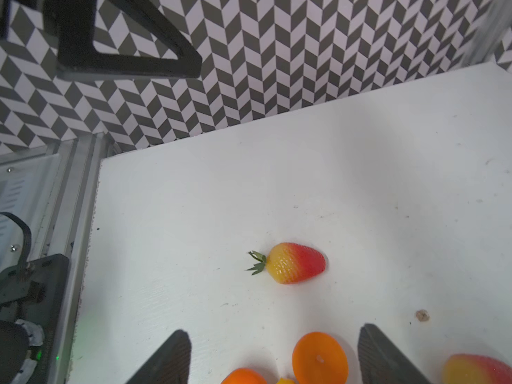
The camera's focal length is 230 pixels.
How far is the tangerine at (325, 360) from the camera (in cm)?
18.8
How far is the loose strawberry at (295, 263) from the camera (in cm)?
24.0
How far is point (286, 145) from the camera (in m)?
0.353
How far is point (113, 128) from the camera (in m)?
0.420
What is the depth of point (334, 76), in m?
0.465
